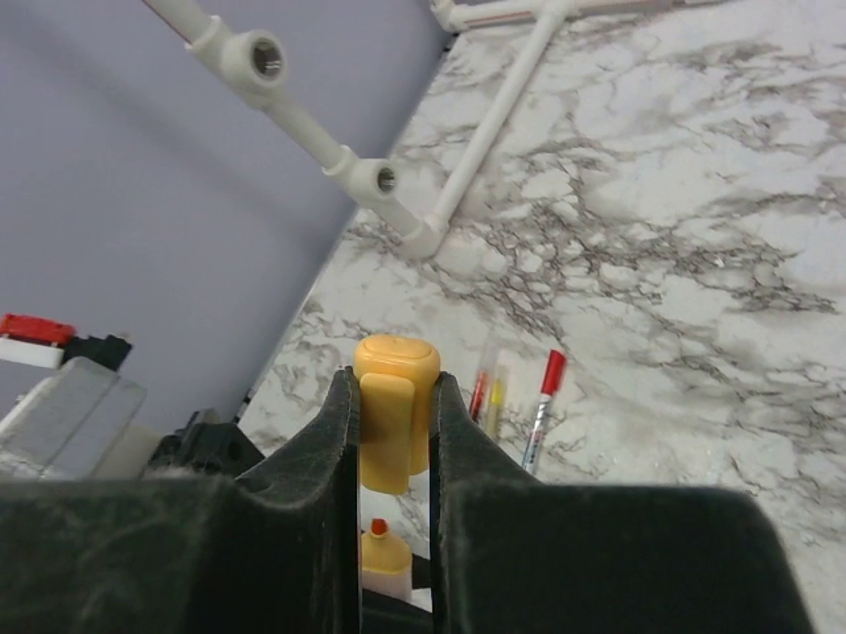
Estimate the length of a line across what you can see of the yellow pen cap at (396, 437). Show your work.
Physical size: about 4.5 cm
Opposite edges: (396, 337), (396, 493)
Size in the image = 493 - 337 = 156 px
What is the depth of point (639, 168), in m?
0.52
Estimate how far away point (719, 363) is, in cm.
40.4
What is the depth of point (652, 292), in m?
0.46
